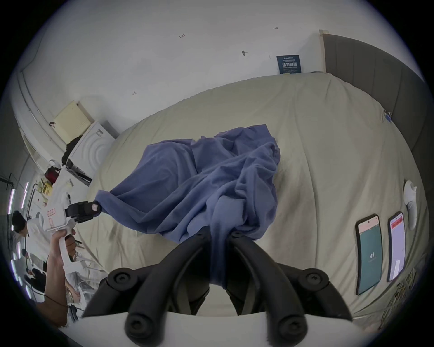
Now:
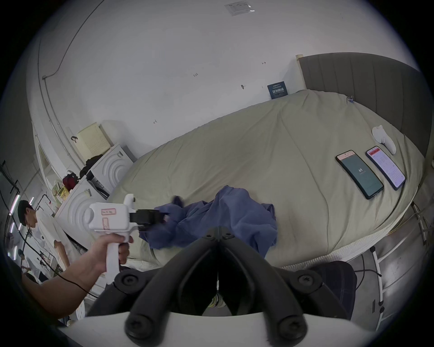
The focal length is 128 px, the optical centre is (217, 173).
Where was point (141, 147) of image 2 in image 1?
[123, 121]
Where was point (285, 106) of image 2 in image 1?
[300, 93]
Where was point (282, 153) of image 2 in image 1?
[286, 196]
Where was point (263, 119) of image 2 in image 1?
[267, 107]
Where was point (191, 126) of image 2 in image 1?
[176, 97]
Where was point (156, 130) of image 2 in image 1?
[137, 102]
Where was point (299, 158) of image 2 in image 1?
[309, 214]
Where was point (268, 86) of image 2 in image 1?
[278, 57]
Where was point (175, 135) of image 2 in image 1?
[158, 108]
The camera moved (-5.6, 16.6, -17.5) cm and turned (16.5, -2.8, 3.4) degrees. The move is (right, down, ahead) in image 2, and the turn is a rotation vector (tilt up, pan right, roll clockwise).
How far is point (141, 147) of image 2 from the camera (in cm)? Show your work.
Same point in image 1: (123, 121)
Lens distortion: too large to triangulate
Depth ≈ 147.6 cm
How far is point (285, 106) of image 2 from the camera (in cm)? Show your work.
Same point in image 1: (300, 93)
Lens distortion: too large to triangulate
Depth ≈ 64.1 cm
